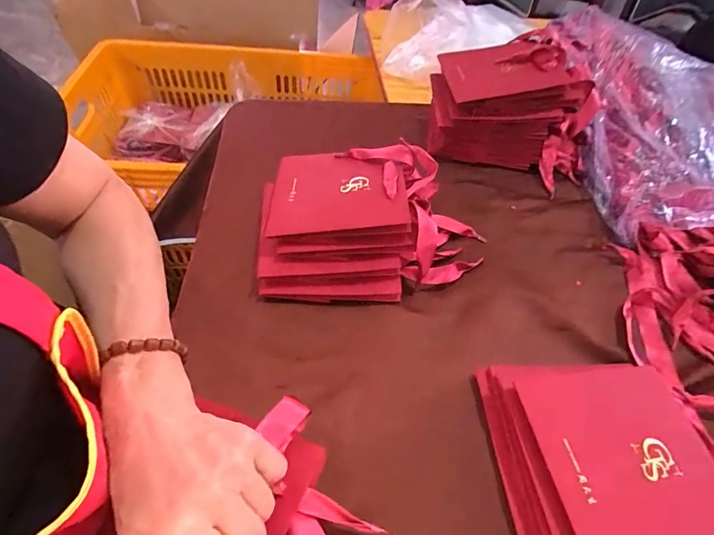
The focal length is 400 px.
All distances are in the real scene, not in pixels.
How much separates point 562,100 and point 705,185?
189 mm

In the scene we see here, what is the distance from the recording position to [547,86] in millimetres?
503

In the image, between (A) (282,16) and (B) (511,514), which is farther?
(A) (282,16)

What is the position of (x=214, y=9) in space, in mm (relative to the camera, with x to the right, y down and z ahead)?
(-477, -863, 1352)

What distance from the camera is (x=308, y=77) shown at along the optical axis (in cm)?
105.9

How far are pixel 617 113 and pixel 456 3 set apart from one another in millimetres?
389

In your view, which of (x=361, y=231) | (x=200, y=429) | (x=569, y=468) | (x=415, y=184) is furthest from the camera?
(x=415, y=184)

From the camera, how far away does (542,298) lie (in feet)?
1.409

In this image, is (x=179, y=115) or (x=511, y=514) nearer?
(x=511, y=514)

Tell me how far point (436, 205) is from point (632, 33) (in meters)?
0.422

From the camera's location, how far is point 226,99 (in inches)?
42.22

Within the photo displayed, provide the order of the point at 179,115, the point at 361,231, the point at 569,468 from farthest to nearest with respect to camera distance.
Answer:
the point at 179,115 > the point at 361,231 > the point at 569,468

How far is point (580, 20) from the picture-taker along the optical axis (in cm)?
67.3

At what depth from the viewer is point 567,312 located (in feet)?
1.373

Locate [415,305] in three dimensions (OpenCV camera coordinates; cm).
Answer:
(5.9, 3.8, 40.9)

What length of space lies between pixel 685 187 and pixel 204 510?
1.788 feet

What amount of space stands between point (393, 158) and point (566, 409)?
287 millimetres

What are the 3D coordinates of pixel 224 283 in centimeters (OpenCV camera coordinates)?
(-13.0, 1.6, 39.5)

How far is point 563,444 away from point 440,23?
32.07 inches

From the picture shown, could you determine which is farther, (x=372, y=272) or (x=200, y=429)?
(x=372, y=272)

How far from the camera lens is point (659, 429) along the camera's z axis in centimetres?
31.2

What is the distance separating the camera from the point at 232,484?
8.73 inches

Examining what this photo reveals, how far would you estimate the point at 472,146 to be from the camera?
0.539m
